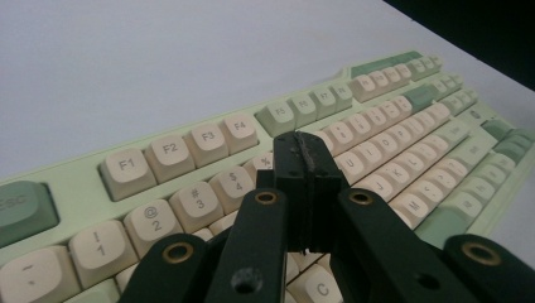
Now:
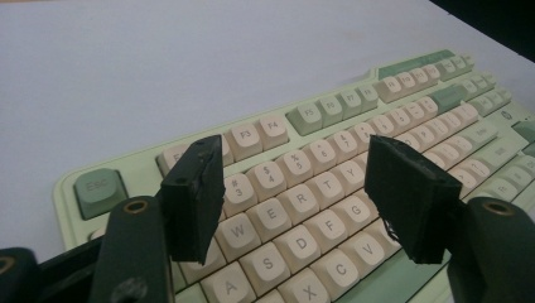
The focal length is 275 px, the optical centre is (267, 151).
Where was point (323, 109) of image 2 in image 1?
[296, 108]
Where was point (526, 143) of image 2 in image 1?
[496, 141]
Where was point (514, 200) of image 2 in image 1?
[491, 199]
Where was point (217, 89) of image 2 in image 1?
[179, 88]
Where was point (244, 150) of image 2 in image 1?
[206, 155]
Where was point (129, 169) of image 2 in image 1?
[61, 181]
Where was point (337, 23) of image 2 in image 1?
[306, 24]
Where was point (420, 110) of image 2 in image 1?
[395, 109]
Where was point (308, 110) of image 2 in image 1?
[279, 109]
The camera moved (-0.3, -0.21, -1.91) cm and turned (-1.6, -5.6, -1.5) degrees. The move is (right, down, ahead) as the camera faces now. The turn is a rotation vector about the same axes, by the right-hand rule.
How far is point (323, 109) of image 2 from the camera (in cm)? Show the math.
Same point in image 1: (296, 108)
Lens distortion: small
With the camera's turn undone = (296, 108) rotated by (1.6, 5.6, 1.5) degrees = (325, 101)
Parallax in y = 101 - 109 = -8 px, too small to triangulate
Depth by eye: about 18.1 cm
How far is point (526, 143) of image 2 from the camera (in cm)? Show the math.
Same point in image 1: (496, 141)
Lens distortion: small
With the camera's turn undone = (496, 141) rotated by (1.6, 5.6, 1.5) degrees = (546, 139)
Parallax in x = 546 - 526 = 20 px
Pixels from centre = 546 - 267 = 279 px
Depth = (focal length * move right - pixels from centre * move ahead) / parallax = (275 * (-0.3) - 279 * (-1.91)) / 20 = (-82.5 - (-532.89)) / 20 = 450.39 / 20 = 22.5 cm
